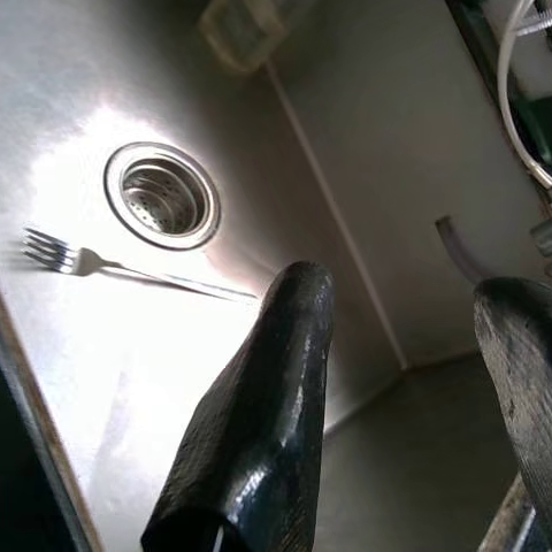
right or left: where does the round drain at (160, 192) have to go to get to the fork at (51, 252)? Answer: left
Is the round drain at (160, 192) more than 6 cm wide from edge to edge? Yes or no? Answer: Yes
